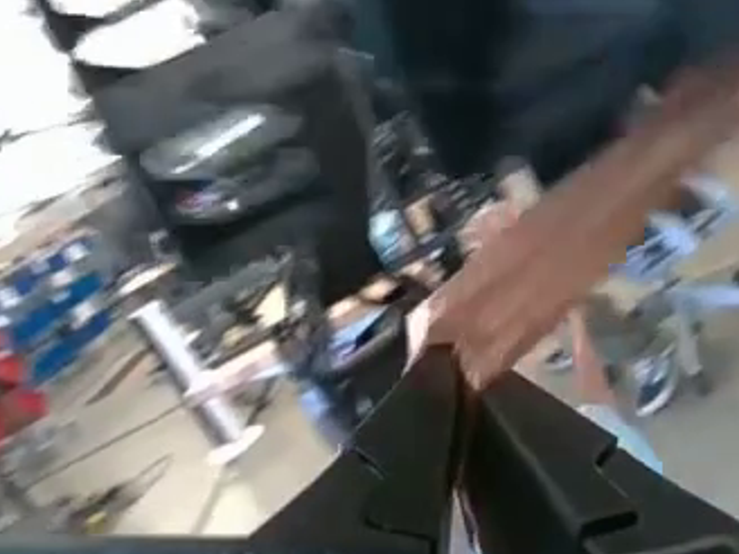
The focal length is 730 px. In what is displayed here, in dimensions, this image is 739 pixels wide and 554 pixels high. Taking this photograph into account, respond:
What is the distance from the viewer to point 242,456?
12.156 feet

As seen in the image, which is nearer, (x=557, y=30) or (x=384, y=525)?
(x=384, y=525)

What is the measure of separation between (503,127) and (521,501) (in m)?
0.059

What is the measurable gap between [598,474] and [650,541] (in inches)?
0.46

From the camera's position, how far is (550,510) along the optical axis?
0.214 feet

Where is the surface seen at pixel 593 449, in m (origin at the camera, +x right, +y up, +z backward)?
(0.022, -0.017, -0.072)

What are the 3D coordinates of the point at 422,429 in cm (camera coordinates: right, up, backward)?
(0.6, -1.6, -7.8)

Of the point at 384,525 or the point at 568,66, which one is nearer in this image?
the point at 384,525

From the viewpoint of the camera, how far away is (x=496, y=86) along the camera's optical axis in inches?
4.34

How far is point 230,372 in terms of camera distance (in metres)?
2.122

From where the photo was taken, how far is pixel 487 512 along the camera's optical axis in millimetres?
88

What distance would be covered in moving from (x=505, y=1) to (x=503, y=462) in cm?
6.8

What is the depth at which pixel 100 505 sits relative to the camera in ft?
12.632

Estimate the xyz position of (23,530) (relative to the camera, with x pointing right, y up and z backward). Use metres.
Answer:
(-1.815, -1.334, -3.918)

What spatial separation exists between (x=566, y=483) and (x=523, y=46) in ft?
0.221

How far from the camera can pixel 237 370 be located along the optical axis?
6.990ft

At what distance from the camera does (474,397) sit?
91mm

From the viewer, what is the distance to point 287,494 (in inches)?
119.75
